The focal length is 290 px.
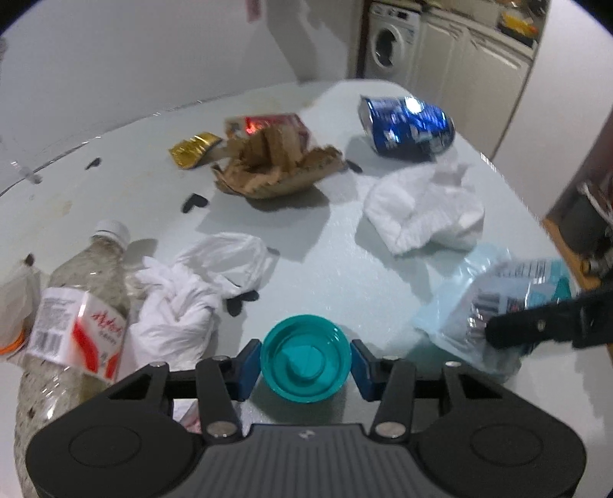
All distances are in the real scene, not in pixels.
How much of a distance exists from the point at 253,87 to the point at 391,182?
0.319m

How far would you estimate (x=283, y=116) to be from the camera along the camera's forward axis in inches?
11.49

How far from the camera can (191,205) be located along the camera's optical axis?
251 millimetres

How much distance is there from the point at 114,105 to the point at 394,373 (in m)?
0.504

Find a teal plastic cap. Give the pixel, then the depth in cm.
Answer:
(305,358), 14.2 cm

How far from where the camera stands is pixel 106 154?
312 mm

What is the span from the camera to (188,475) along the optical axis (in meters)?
0.044

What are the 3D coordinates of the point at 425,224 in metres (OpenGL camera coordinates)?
(0.094, 0.043, -0.207)

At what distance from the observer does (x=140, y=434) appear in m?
0.052

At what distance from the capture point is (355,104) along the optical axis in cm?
36.0

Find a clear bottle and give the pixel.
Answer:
[77,314]

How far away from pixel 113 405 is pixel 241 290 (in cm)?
14.2

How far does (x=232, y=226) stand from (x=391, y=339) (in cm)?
15.7

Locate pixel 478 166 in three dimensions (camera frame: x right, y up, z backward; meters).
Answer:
(0.223, 0.147, -0.298)

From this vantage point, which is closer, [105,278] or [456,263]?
[105,278]

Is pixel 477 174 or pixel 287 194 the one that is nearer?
pixel 287 194

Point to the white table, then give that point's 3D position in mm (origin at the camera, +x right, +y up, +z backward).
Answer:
(337, 261), at (25, 14, -220)

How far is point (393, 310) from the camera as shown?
0.652 ft

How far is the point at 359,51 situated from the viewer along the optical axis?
200.1 centimetres

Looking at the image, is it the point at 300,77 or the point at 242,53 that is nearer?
the point at 242,53

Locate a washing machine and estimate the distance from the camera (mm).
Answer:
[391, 42], 1485 mm
